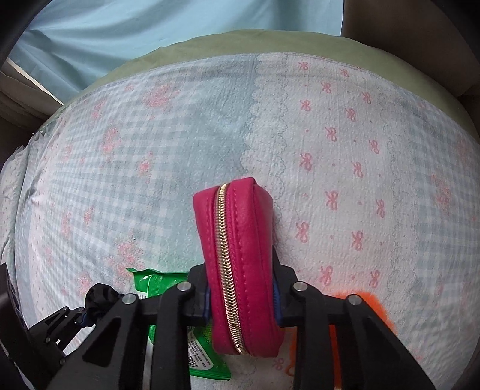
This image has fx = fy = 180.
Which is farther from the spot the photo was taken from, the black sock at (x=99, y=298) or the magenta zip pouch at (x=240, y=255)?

The black sock.

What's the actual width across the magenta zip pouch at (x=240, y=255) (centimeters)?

3.3 cm.

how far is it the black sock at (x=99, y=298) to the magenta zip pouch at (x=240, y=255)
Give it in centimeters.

17.2 cm.

